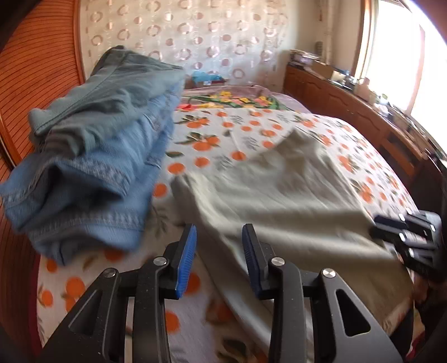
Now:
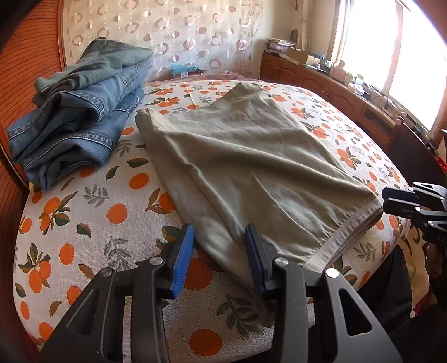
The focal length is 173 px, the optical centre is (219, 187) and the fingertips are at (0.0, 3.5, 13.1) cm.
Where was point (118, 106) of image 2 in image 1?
[146, 159]
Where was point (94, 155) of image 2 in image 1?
[121, 244]
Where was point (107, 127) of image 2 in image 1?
[134, 198]
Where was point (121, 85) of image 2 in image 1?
[149, 132]
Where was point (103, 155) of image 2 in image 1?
[134, 240]
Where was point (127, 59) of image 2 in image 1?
[156, 89]
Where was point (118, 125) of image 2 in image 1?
[148, 190]
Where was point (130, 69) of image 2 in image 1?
[159, 102]
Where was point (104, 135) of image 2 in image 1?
[131, 212]
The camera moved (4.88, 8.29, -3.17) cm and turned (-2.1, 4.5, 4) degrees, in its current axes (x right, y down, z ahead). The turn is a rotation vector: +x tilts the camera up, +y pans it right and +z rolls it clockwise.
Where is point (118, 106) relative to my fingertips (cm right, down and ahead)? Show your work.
Same point in image 1: (146, 159)
Lens distortion: too large to triangulate
Depth by eye ~ 19.6 cm
Right of the camera ~ -14.4 cm
Down from the camera ~ -11.6 cm
From the fingertips = (right, down, depth) - fingertips = (-14.4, -11.6, 19.6) - (0.0, 3.5, 13.1) = (-14.4, -15.1, 6.5) cm
Between the fingers? no
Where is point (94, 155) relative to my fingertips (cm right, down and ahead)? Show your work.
Same point in image 1: (121, 244)
Lens distortion: too large to triangulate
Depth by eye ~ 14.5 cm
Right of the camera ~ -13.2 cm
Down from the camera ~ -3.4 cm
From the fingertips = (right, down, depth) - fingertips = (-13.2, -3.4, 14.5) - (0.0, 3.5, 13.1) = (-13.2, -6.9, 1.4) cm
Between the fingers? no
